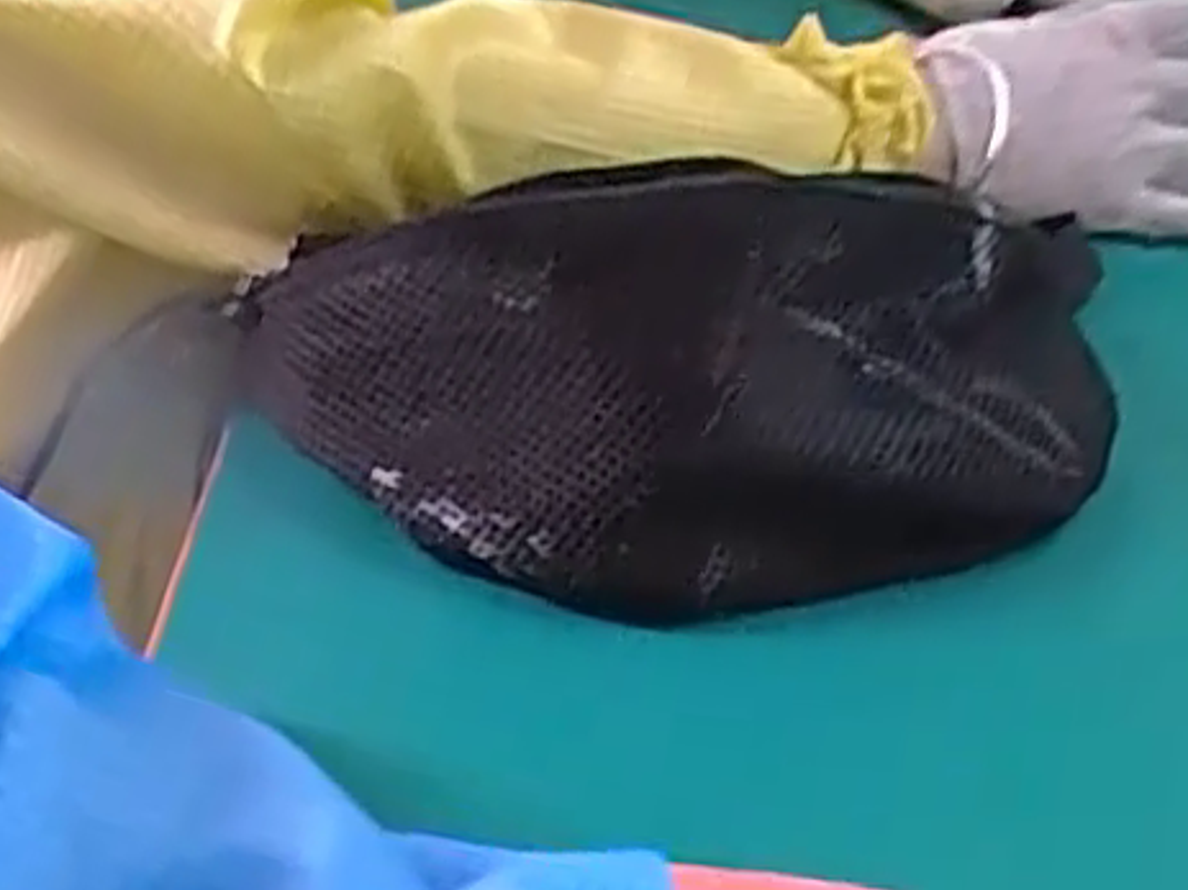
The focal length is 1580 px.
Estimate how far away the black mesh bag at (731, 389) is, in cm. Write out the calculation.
Endpoints: (244, 356), (1101, 277)
True span ≈ 24.4 cm
Span in pixels = √((1101 − 244)² + (356 − 277)²) = 861 px
Distance = focal length × true span / span in pixels = 1580 × 24.4 / 861 = 44.8 cm
